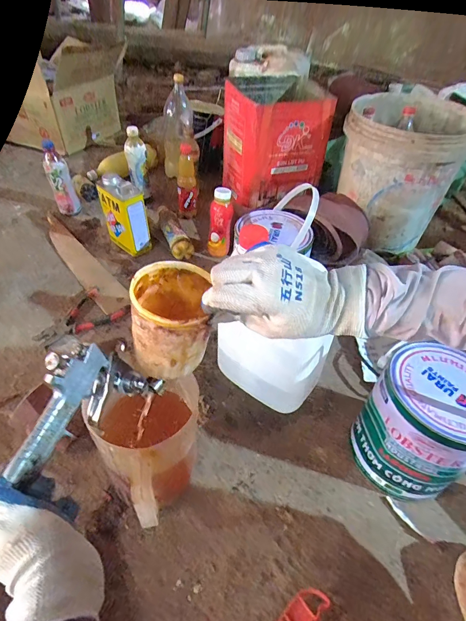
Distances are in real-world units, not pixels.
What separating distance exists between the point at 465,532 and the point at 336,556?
0.202 metres

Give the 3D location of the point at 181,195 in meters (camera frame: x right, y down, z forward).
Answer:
(-0.155, -0.346, 1.073)

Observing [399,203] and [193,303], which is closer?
[193,303]

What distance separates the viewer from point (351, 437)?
59.4 centimetres

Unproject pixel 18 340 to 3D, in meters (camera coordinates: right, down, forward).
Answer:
(-0.447, 0.063, 0.743)

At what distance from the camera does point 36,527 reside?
0.859 ft

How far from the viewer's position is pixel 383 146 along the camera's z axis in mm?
811

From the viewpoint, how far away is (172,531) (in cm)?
50.7

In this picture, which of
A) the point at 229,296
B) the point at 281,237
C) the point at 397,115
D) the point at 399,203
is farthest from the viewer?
the point at 397,115

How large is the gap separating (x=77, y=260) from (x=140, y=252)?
0.534 ft

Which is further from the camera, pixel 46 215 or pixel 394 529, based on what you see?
pixel 46 215

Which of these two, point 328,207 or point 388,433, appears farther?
point 328,207

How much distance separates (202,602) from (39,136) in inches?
59.14

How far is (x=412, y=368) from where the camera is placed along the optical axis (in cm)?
49.7

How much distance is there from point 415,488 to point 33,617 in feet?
1.598

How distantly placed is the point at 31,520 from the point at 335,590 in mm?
406

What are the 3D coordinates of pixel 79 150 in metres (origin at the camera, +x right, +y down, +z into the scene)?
(-0.618, -0.644, 1.432)

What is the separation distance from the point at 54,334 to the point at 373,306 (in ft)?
2.209

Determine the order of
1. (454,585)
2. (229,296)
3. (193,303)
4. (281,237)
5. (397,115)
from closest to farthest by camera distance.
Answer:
(229,296) < (193,303) < (454,585) < (281,237) < (397,115)

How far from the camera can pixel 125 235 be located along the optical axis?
93.5cm

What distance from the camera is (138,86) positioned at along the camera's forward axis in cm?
181.2

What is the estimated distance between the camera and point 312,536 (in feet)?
1.670

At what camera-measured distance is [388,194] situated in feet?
2.913
